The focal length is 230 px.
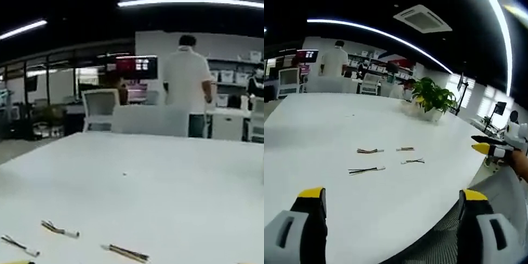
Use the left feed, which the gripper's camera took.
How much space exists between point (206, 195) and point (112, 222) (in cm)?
24.4

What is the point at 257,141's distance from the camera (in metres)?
2.63

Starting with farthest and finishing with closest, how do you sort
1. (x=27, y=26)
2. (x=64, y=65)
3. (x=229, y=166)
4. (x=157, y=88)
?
1. (x=64, y=65)
2. (x=27, y=26)
3. (x=157, y=88)
4. (x=229, y=166)

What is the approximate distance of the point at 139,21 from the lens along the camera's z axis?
17.623ft

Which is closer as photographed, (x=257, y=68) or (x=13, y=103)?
(x=257, y=68)

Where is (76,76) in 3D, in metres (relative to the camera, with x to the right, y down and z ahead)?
(-1.400, -1.451, 5.602)

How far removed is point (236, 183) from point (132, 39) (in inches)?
219.79

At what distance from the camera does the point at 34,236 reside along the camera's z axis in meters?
0.36

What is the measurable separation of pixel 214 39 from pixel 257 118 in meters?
3.35

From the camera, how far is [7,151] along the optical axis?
388.3cm

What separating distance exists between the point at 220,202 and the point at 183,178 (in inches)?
6.61

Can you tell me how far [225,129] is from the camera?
2857 mm

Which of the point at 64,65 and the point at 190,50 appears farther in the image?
the point at 64,65

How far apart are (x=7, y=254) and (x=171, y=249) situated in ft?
0.90

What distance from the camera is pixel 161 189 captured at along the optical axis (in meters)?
0.55

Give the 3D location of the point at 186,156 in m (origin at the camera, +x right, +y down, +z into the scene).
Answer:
(0.205, 0.088, 0.837)

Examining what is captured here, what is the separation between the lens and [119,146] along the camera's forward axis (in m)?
0.99

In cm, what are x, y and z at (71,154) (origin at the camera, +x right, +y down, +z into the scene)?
(-24.3, 8.6, 89.9)

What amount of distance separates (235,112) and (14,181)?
2.93 metres

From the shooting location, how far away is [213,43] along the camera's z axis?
514.8 cm

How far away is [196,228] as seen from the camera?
0.38 m

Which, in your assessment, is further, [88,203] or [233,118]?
[233,118]

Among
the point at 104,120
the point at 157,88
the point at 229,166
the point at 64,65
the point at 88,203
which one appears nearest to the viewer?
the point at 88,203
